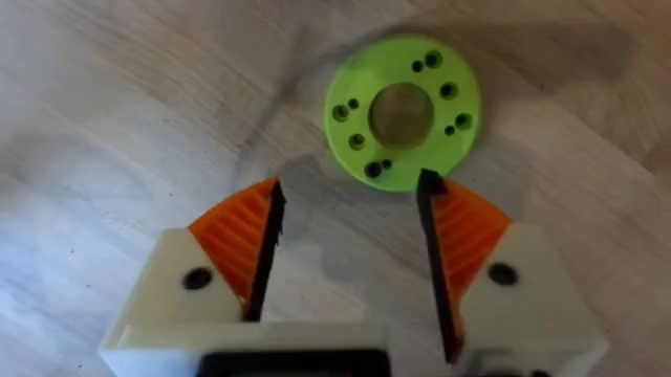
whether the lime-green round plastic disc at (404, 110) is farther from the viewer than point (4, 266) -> nope
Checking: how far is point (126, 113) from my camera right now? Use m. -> ~0.259 meters
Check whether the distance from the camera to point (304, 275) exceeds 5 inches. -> yep
